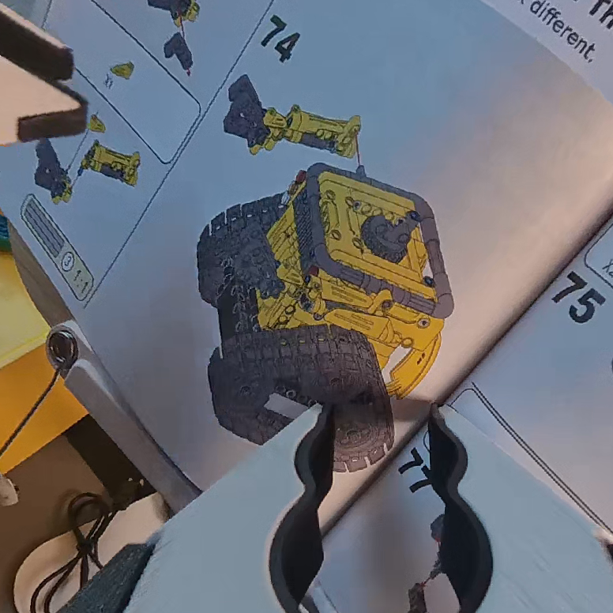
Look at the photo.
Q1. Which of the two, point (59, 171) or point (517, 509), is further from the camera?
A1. point (59, 171)

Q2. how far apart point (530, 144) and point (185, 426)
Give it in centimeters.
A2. 10.7 centimetres

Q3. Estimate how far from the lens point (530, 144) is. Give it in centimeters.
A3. 13.6 centimetres

